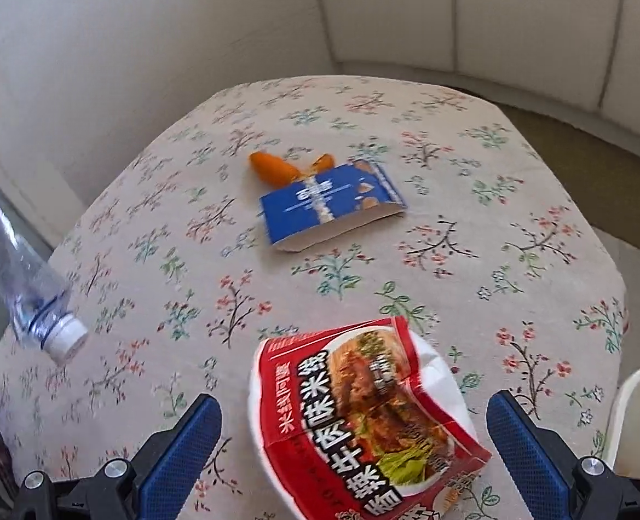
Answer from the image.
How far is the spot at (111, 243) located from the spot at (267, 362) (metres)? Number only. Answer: 0.281
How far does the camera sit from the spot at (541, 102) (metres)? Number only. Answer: 0.690
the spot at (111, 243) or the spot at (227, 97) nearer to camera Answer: spot at (111, 243)
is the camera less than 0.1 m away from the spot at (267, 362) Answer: no
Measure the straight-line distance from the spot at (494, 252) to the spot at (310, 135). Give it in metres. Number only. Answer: 0.218
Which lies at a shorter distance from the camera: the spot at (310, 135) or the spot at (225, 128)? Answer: spot at (310, 135)
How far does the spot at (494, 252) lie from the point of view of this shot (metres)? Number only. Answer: 0.215
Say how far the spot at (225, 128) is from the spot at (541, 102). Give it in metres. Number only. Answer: 0.799
